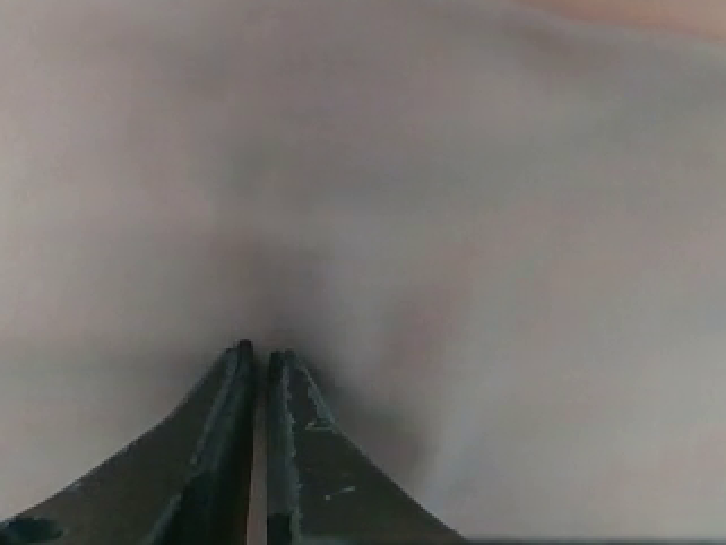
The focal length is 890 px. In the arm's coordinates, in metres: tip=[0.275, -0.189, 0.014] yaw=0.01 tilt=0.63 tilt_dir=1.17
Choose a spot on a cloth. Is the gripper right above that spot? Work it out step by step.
Cloth: at (541, 73)
Going straight down, the gripper lands at: (252, 357)
Gap right in the picture ≈ 0.048 m
Gap up in the picture ≈ 0.049 m
Picture right, in the arm's axes = (cos(yaw), sin(yaw)) = (cos(0.01), sin(0.01)) = (1.000, 0.010)
Picture up, in the arm's axes = (-sin(yaw), cos(yaw)) = (-0.010, 1.000)
Move = gap right * picture right + gap up * picture up = 0.048 * (1.000, 0.010) + 0.049 * (-0.010, 1.000) = (0.048, 0.049) m
New position = tip + move = (0.275, -0.189) + (0.048, 0.049) = (0.323, -0.140) m
Distance to move = sqrt(0.048^2 + 0.049^2) = 0.069 m
Lined up (within 0.02 m)? 0.069 >= 0.02, so no
